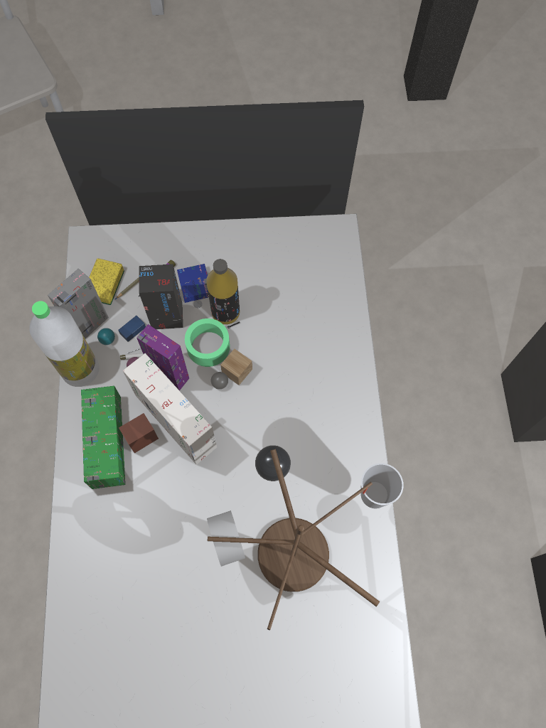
### Checking: how far is the cube seen at (237, 367) from my camera right now? A rough figure will do.
1.6 metres

### What's the difference between how far the spot at (47, 447) is and how far the box seen at (161, 296) is from the camera? A rough figure will do.
1.0 metres

### Of the spot at (196, 295) and the spot at (208, 428), which has the smaller depth?
the spot at (208, 428)

### Give the depth of the ball seen at (219, 380) relative to the camera. A rough figure will do.
1.6 metres

### Distance from camera to the spot at (238, 548): does it exceed 0.6 metres? Reply YES or NO.
YES

